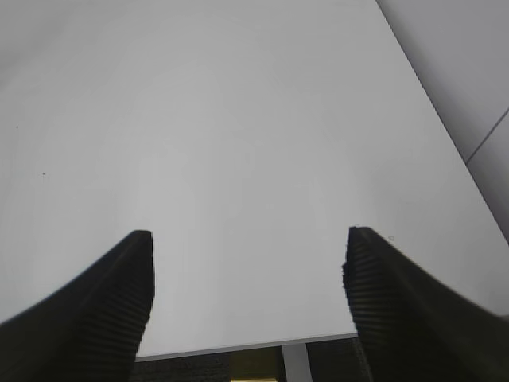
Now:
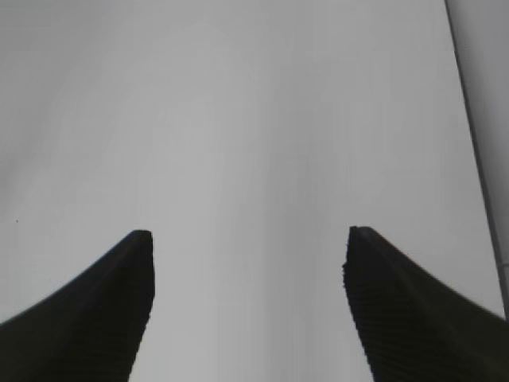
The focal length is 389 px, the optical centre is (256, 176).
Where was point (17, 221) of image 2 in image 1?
[26, 133]
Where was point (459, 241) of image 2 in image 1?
[426, 133]
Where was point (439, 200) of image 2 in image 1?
[401, 108]
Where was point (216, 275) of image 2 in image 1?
[214, 166]
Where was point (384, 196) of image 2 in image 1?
[355, 108]
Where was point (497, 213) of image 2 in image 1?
[454, 123]
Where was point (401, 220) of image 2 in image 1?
[373, 123]
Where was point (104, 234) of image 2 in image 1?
[108, 140]
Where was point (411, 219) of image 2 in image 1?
[381, 121]
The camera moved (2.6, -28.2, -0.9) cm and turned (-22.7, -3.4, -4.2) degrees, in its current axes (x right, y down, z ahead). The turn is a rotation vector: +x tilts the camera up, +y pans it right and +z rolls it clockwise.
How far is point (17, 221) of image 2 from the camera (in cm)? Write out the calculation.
In image 1: (26, 133)
Lens distortion: small
Without the rotation = (26, 133) rotated by (22.7, 3.4, 4.2) degrees = (36, -54)
Shift in y = -54 - 221 = -275 px
Pixels from centre = -54 - 176 = -230 px
Depth = (focal length * move down - pixels from centre * move ahead) / shift = (389 * (-28.2) - (-230) * (-0.9)) / (-275) = (-10969.8 - 207) / (-275) = -11176.8 / (-275) = 40.6 cm
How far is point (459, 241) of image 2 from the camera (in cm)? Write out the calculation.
In image 1: (426, 133)
Lens distortion: small
Without the rotation = (426, 133) rotated by (22.7, 3.4, 4.2) degrees = (489, -27)
Shift in y = -27 - 241 = -268 px
Pixels from centre = -27 - 176 = -203 px
Depth = (focal length * move down - pixels from centre * move ahead) / shift = (389 * (-28.2) - (-203) * (-0.9)) / (-268) = (-10969.8 - 182.7) / (-268) = -11152.5 / (-268) = 41.6 cm
